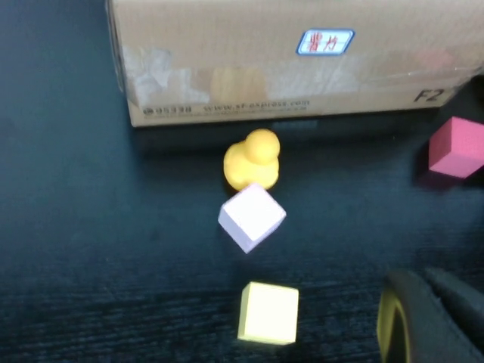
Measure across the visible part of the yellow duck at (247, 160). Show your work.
Actual size ≈ 4.6 cm
Endpoints: (224, 160), (277, 160)
Size in the image = 277 − 224 = 53 px
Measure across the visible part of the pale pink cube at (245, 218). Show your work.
Actual size ≈ 4.7 cm
Endpoints: (229, 234), (271, 196)
Size in the image = √((271 − 229)² + (234 − 196)²) = 57 px
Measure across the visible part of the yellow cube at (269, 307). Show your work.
Actual size ≈ 4.1 cm
Endpoints: (266, 343), (272, 284)
Size in the image = √((272 − 266)² + (343 − 284)²) = 59 px
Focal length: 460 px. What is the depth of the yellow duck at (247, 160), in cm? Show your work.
Depth = focal length × actual size / size in the image = 460 × 4.6 / 53 = 39.9 cm
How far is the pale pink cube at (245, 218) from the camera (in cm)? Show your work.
Depth = focal length × actual size / size in the image = 460 × 4.7 / 57 = 37.9 cm
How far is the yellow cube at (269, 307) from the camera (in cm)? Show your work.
Depth = focal length × actual size / size in the image = 460 × 4.1 / 59 = 32.0 cm
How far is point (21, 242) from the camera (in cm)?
35.4
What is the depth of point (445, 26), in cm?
33.7
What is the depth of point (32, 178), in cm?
37.6
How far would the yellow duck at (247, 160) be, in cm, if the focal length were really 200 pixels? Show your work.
Depth = focal length × actual size / size in the image = 200 × 4.6 / 53 = 17.4 cm
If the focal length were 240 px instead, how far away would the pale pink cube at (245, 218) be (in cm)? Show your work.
Depth = focal length × actual size / size in the image = 240 × 4.7 / 57 = 19.8 cm
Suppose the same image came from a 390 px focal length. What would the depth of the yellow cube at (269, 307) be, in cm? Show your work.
Depth = focal length × actual size / size in the image = 390 × 4.1 / 59 = 27.1 cm
